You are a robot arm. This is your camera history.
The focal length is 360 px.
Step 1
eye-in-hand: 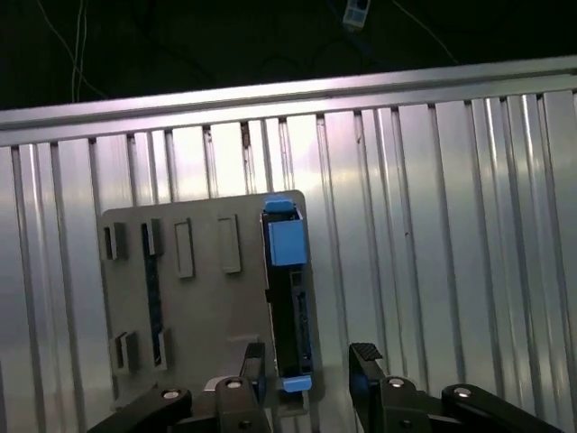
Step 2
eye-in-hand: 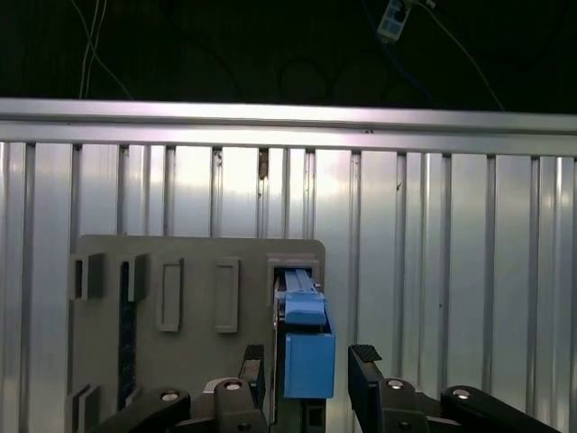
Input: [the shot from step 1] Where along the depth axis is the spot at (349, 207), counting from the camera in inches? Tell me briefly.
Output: Around 14.8 inches.
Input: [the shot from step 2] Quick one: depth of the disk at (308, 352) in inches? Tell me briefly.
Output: The camera is 5.8 inches from the disk at (308, 352).
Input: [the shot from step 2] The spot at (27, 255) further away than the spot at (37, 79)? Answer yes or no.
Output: no
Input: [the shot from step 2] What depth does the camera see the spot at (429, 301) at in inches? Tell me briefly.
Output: Roughly 12.2 inches from the viewpoint.
